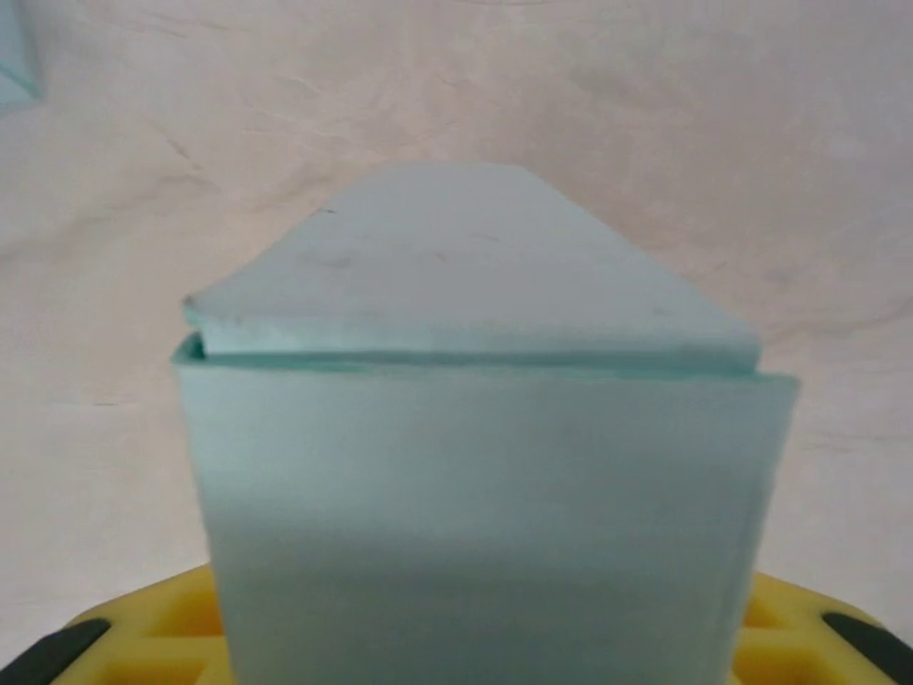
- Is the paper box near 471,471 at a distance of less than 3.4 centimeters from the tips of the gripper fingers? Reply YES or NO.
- NO.
